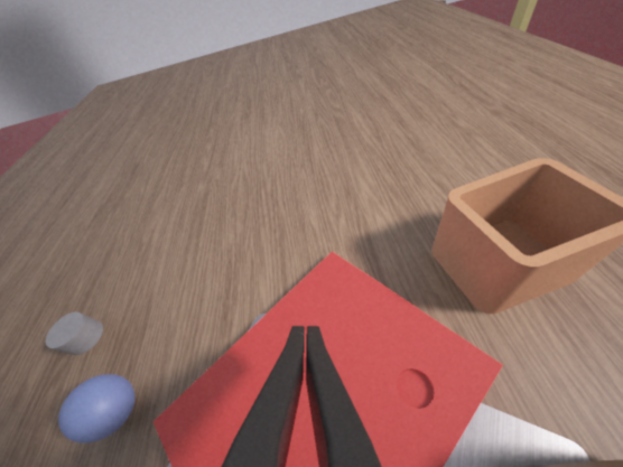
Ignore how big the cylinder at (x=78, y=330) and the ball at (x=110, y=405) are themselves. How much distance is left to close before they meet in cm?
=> 6
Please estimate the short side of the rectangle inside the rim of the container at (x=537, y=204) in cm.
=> 6
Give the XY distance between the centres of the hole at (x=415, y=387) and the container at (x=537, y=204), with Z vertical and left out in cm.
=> 13
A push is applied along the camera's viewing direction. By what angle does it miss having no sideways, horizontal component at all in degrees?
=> 42
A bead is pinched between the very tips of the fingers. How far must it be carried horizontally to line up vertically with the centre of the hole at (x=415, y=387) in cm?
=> 6
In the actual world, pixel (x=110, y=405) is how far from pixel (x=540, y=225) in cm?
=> 35
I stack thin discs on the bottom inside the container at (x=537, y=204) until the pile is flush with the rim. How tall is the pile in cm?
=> 6
